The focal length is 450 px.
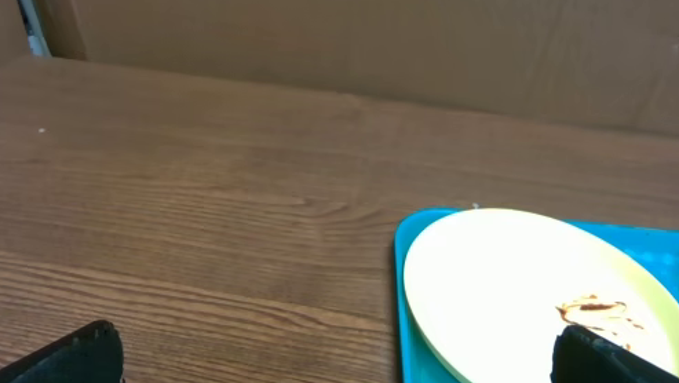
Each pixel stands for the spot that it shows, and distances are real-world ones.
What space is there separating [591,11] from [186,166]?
0.482 meters

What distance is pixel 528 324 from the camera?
30.2 centimetres

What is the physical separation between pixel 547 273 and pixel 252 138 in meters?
0.319

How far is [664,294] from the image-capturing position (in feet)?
1.021

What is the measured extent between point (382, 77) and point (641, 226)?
13.61 inches

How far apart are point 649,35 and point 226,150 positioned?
0.502 metres

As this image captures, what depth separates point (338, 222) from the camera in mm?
385

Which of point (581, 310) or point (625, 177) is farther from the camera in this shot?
point (625, 177)

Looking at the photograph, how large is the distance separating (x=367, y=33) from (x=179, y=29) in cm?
26.7

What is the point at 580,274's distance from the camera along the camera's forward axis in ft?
1.110

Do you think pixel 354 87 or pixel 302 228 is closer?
pixel 302 228

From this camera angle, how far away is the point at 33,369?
0.070 m

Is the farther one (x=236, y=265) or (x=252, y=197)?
(x=252, y=197)

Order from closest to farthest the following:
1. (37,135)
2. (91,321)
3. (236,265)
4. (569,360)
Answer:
(569,360) → (91,321) → (236,265) → (37,135)

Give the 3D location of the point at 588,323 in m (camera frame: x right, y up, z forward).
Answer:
(0.171, -0.090, 0.306)

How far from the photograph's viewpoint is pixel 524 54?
552mm

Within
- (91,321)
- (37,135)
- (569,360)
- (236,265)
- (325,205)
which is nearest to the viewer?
(569,360)

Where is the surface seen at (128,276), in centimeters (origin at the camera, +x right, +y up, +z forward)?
(-15.0, -6.0, 31.7)

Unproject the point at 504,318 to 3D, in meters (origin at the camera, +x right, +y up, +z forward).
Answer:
(0.112, -0.087, 0.305)

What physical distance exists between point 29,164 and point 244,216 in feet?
0.727

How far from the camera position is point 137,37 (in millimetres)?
648

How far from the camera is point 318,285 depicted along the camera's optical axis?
1.063 ft

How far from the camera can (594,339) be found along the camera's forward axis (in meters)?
0.084
